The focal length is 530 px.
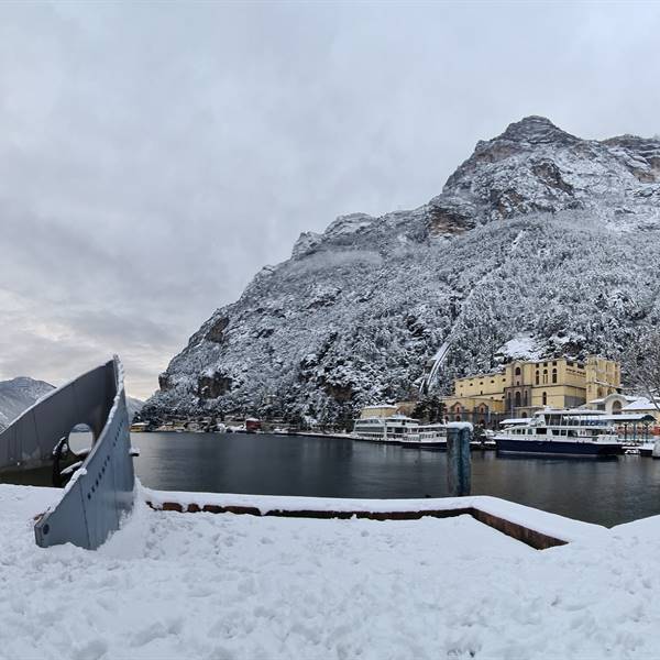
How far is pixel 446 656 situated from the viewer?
14.2 feet

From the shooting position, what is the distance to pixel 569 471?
43.4m

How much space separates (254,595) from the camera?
506 cm

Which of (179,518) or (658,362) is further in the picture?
(658,362)

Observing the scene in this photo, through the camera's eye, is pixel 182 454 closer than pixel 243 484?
No

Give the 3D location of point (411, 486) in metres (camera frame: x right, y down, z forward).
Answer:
(5.16, 9.86, 33.62)

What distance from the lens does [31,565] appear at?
18.0 feet

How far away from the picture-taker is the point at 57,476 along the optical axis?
12391mm

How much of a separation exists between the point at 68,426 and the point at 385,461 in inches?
1876

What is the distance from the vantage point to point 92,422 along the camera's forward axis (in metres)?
12.0

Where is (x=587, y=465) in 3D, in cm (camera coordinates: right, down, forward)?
(2377, 1252, 4925)

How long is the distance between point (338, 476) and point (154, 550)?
34610 mm

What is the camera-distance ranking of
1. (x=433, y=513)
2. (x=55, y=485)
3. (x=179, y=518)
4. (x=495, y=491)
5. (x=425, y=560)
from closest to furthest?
(x=425, y=560)
(x=179, y=518)
(x=433, y=513)
(x=55, y=485)
(x=495, y=491)

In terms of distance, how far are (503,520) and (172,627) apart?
6504 mm

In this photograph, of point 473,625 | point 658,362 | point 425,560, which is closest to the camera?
point 473,625

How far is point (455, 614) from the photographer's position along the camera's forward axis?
4.92 metres

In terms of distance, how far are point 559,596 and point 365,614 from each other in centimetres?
195

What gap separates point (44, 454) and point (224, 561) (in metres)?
8.19

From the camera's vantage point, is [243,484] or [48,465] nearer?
[48,465]

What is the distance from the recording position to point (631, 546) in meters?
6.74

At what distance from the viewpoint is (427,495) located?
86.4 feet

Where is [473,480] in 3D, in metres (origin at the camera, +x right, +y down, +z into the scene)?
(9.84, 10.29, 36.62)

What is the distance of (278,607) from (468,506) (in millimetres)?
6687
